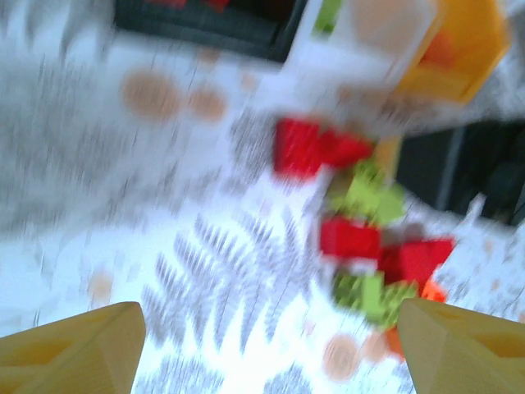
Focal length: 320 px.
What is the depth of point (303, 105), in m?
0.29
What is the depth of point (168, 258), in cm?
21.2
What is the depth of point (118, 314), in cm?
8.1
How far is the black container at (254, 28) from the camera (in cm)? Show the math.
Actual size ≈ 10.8 cm
Edges: (136, 31), (295, 31)
Size in pixels = 295 − 136 = 159 px
Distance from the camera = focal length × actual size ÷ size in pixels = 320 × 10.8 ÷ 159 = 21.7 cm
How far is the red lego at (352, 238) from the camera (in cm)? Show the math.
Actual size ≈ 5.2 cm
Edges: (320, 237), (380, 239)
Size in pixels = √((380 − 320)² + (239 − 237)²) = 60 px
Distance from the camera = focal length × actual size ÷ size in pixels = 320 × 5.2 ÷ 60 = 27.7 cm
